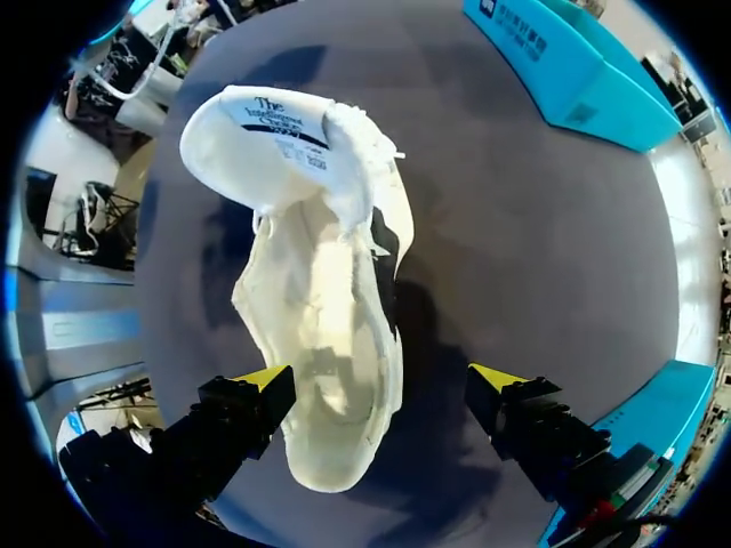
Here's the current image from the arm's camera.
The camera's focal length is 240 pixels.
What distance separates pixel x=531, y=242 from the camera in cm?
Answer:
~20.5 cm.
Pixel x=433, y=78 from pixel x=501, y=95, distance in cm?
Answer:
~9.3 cm.
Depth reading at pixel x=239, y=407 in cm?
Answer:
~6.2 cm.
